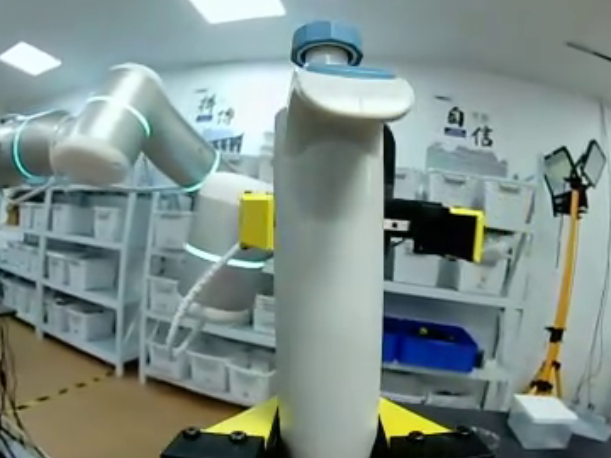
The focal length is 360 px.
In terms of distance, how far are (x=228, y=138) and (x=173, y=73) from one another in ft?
3.36

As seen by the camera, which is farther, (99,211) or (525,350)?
(99,211)

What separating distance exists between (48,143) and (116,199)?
9.077 ft

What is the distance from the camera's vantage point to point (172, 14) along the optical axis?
2.20 meters

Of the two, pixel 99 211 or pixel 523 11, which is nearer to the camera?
pixel 523 11

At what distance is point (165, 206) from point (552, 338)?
8.984 ft

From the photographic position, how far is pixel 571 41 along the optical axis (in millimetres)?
1602

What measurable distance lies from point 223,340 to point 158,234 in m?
0.85

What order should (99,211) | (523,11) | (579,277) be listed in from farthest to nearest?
(99,211) → (579,277) → (523,11)

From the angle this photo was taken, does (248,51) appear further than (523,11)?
Yes

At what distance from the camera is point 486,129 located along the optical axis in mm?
2293

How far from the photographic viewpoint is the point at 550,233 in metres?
2.07

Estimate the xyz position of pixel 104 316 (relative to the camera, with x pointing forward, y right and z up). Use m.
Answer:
(2.600, -1.698, -0.677)

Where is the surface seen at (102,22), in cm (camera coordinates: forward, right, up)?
(220.3, -164.5, 170.9)

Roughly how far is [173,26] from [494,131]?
8.348 feet

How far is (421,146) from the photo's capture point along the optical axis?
239.1 centimetres

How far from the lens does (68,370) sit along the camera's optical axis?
2.05 meters

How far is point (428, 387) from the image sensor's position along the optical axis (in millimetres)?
1953

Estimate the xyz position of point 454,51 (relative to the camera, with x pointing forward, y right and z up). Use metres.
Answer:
(2.234, 1.045, 1.330)

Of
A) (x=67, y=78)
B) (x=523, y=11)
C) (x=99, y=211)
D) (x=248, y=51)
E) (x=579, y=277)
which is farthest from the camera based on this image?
(x=67, y=78)

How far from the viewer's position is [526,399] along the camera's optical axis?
54.7 centimetres

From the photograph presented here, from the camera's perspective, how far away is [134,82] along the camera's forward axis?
1.550 feet

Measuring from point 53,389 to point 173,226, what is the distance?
136.1 cm
